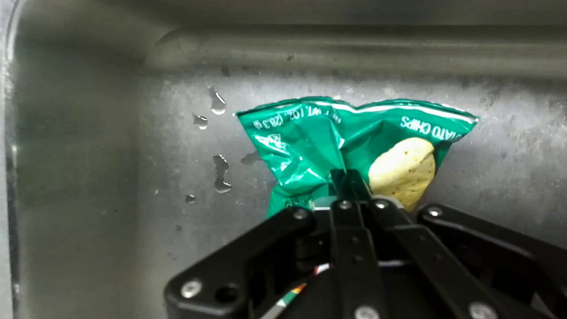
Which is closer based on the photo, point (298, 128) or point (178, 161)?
point (298, 128)

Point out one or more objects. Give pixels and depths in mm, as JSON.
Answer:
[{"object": "packet", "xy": [305, 146], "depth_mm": 172}]

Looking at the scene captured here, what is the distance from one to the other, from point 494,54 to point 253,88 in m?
0.169

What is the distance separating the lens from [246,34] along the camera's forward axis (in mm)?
244

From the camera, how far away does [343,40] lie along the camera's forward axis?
231 millimetres

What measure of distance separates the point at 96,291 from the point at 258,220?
0.132 m

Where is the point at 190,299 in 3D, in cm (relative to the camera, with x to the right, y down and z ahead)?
(-2.4, 3.6, 8.1)

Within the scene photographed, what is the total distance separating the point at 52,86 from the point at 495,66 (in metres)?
0.276

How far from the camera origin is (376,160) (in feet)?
0.543

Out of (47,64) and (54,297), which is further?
(54,297)

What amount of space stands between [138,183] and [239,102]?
11.0 centimetres

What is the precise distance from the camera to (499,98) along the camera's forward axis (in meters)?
0.217

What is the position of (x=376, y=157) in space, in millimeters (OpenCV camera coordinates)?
(46, 1, 166)

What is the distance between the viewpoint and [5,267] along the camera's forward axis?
18.2 centimetres

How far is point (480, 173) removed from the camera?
8.94 inches

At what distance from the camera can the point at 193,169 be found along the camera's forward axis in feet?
0.922

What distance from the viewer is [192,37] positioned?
0.252 meters
